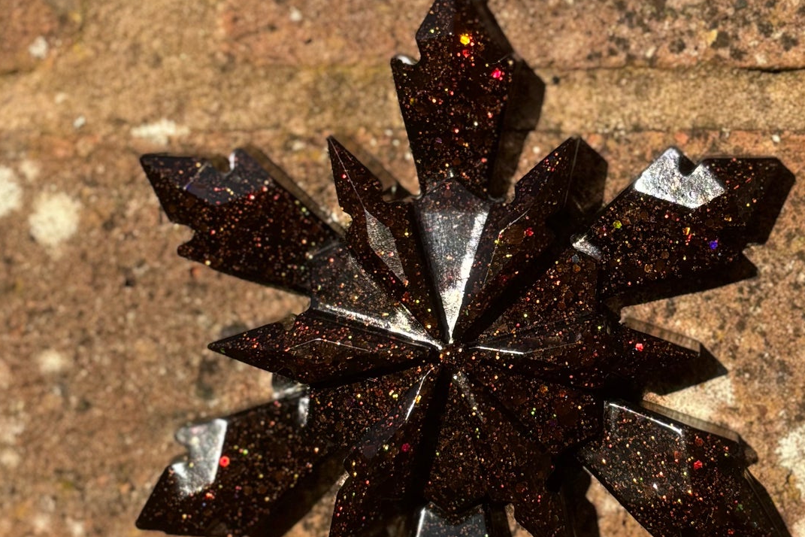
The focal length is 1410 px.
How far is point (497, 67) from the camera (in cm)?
20.0
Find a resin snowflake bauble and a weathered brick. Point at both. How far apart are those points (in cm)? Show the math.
Resin snowflake bauble: at (466, 347), depth ≈ 19.4 cm
Weathered brick: at (795, 371), depth ≈ 20.5 cm
Offset across the image ≈ 4.8 cm
Depth offset = 20.5 - 19.4 = 1.1 cm
Distance = sqrt(offset across the image^2 + depth offset^2) = sqrt(4.8^2 + 1.1^2) = 4.9 cm
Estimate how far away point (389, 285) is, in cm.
19.7
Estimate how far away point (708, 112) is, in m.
0.21
